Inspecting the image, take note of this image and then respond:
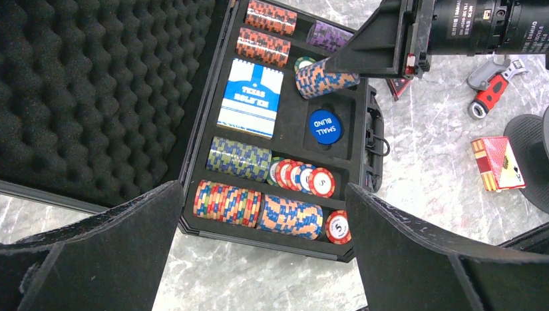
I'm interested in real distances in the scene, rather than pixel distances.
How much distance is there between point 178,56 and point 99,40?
97 millimetres

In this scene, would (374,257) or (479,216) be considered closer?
(374,257)

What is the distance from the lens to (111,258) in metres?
0.086

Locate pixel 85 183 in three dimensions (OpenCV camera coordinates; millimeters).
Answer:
(-148, 22, 223)

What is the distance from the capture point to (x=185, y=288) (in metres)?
0.321

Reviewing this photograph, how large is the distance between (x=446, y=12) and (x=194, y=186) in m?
0.288

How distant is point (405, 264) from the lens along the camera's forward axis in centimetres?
8.1

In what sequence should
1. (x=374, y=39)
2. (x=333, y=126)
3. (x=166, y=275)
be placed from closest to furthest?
1. (x=374, y=39)
2. (x=166, y=275)
3. (x=333, y=126)

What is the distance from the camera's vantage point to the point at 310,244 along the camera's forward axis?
32.1 cm

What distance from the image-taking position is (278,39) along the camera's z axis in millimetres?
368

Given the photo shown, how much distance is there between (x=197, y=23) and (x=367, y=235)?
322mm

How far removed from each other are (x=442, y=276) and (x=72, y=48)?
0.259m

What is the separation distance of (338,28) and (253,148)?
224mm

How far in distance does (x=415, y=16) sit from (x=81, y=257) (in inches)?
12.03

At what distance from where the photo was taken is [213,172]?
1.004 ft

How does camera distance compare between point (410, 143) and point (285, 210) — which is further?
point (410, 143)

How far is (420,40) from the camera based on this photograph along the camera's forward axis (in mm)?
262

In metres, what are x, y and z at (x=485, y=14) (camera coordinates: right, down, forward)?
(0.181, -0.121, 0.245)

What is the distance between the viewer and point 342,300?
0.366 metres

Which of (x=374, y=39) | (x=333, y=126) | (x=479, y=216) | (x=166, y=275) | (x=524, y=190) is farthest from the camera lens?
(x=524, y=190)

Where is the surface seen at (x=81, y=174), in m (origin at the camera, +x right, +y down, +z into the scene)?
(-0.150, 0.015, 0.221)

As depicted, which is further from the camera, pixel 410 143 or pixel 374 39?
pixel 410 143

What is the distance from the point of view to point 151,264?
0.113 metres
